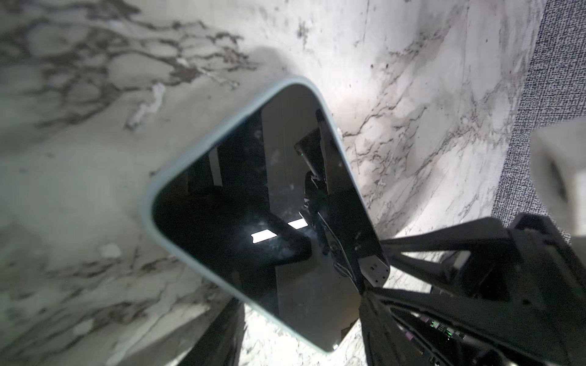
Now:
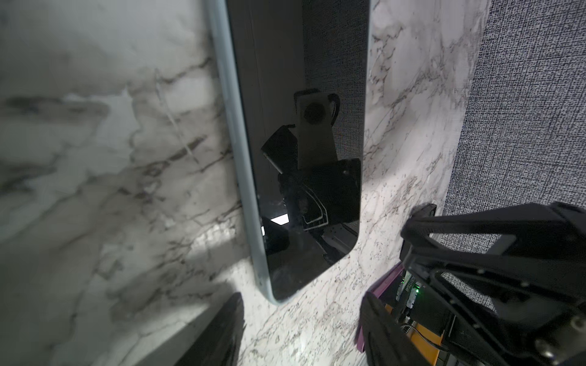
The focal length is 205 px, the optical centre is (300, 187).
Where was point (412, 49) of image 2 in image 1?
[437, 119]
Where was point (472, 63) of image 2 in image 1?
[514, 100]
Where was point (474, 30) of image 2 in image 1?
[516, 70]
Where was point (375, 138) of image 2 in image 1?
[398, 205]
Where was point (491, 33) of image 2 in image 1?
[540, 64]
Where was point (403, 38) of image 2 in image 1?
[427, 114]
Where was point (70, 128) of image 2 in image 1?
[171, 272]
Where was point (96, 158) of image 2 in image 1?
[183, 285]
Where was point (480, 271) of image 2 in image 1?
moved
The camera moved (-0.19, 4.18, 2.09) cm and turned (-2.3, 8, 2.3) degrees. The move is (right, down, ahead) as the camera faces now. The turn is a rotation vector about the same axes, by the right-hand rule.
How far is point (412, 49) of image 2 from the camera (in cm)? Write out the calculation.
Same point in image 1: (437, 119)
Lens distortion: small, but non-square pixels can throw off triangulation
Estimated depth ≈ 17.7 cm
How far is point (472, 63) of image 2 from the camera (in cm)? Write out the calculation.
Same point in image 1: (514, 100)
Lens distortion: small, but non-square pixels can throw off triangulation
Estimated depth ≈ 37.7 cm
